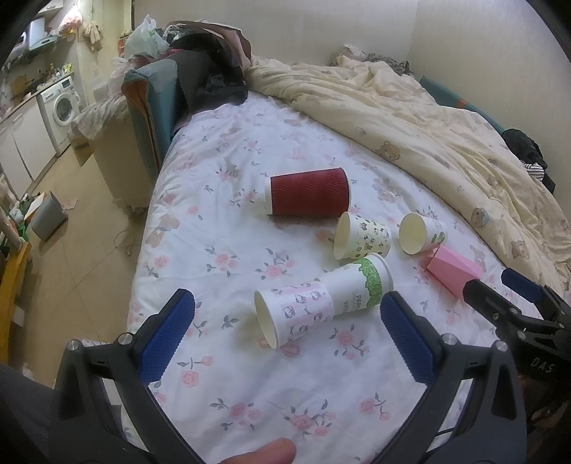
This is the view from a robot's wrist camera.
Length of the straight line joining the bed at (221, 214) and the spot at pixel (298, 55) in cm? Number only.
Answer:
137.5
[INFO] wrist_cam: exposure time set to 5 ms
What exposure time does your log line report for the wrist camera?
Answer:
5 ms
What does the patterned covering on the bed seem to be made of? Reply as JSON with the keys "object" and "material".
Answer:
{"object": "patterned bed covering", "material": "fabric"}
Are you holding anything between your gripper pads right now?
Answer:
No, I don't appear to be holding anything between the pads.
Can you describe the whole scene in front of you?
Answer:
I see a room with a bed covered in a white floral sheet, with several tube- or cup-like objects in white, dark red and pink lying on it. A cream blanket is bunched along the right side, and clothes are piled on a seat at the far left. A white front-loading washing machine stands in the background, and black gripper parts with bluish pads are in the foreground.
